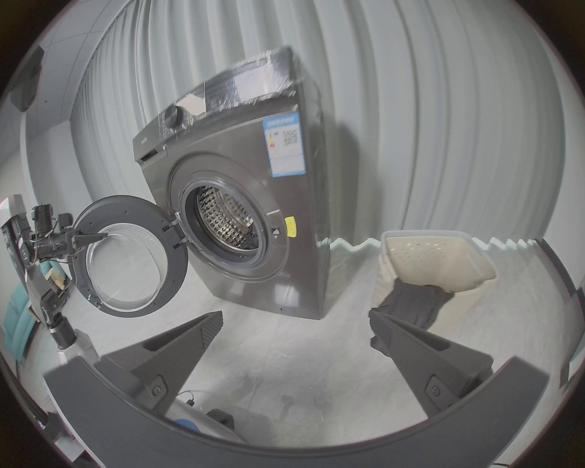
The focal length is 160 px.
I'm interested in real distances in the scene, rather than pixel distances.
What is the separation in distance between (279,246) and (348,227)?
0.61m

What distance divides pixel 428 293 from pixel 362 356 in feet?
1.21

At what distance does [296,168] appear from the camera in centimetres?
28.8

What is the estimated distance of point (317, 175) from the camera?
1.127 ft

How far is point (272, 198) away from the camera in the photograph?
34.8 centimetres

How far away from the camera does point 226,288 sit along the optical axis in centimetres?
67.8

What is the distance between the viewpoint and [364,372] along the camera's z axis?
42.2 centimetres

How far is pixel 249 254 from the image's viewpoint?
57.9cm

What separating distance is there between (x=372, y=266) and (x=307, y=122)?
0.82 meters

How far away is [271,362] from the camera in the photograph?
1.662ft

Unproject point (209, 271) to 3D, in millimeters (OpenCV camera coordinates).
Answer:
(-364, 161, 628)

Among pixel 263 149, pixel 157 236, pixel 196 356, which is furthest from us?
pixel 157 236

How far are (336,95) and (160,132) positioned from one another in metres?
0.73

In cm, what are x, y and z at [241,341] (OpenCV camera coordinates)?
(-22.3, 46.6, 58.9)

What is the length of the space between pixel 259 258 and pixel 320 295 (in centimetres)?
24.7

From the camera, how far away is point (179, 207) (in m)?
0.46

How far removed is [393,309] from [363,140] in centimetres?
72.9

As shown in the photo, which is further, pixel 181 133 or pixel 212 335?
pixel 181 133

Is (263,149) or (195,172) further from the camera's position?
(195,172)

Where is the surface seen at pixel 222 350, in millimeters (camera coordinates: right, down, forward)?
(-303, 503, 554)

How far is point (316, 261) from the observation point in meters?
0.42

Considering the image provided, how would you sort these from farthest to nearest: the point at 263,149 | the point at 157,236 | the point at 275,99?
the point at 157,236
the point at 263,149
the point at 275,99
